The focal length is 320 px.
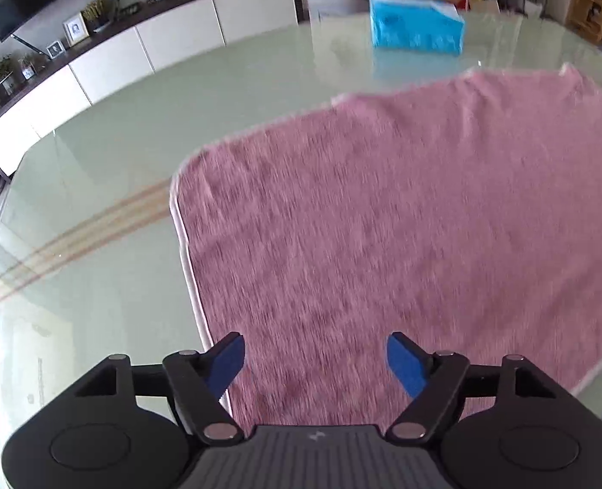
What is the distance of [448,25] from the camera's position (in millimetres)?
322

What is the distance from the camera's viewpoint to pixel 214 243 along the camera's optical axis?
0.724 ft

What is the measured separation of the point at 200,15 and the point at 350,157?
57.28 inches

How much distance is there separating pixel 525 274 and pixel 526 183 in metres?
0.090

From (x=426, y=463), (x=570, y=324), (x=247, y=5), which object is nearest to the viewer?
(x=426, y=463)

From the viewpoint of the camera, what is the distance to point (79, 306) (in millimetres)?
211

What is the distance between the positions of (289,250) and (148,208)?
5.28 inches

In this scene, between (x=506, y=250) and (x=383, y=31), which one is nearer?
(x=506, y=250)

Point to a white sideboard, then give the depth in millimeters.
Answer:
(142, 56), 1226 millimeters

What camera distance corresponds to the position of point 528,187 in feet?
0.709

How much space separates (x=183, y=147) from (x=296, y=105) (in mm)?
117

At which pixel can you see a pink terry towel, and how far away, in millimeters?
(420, 232), 204 millimeters

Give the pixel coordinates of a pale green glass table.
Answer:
(150, 146)

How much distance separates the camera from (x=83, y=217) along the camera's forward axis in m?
0.261

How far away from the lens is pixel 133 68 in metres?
1.258

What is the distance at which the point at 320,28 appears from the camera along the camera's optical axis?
0.417m

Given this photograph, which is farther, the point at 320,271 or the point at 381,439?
the point at 320,271

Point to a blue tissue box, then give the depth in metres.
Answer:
(416, 24), 0.331 metres

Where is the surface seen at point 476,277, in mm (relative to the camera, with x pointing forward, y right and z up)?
(183, 111, -19)

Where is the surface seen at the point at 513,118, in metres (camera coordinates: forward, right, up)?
(0.267, 0.220, 0.136)

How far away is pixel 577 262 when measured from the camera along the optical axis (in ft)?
0.579
